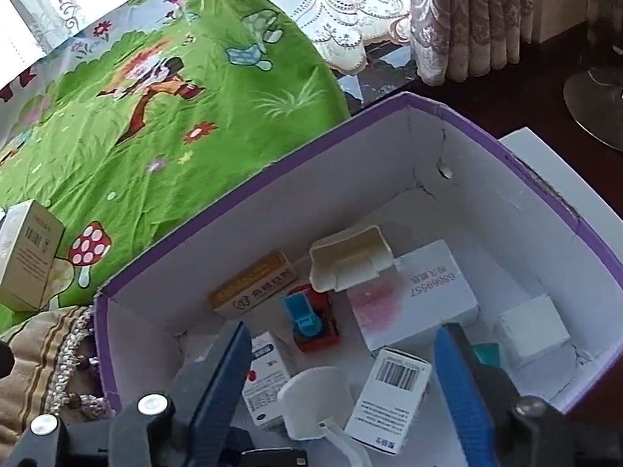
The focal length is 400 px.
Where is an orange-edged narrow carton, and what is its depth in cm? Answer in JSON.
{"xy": [251, 294], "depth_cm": 33.8}
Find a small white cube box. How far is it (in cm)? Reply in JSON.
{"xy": [533, 329], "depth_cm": 25.6}
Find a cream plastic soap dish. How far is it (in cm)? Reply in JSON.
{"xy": [347, 258], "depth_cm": 31.2}
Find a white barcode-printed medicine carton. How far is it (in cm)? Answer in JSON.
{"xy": [389, 401], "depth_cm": 24.7}
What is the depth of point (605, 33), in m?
1.164
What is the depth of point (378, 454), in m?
0.258
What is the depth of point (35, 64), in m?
0.581
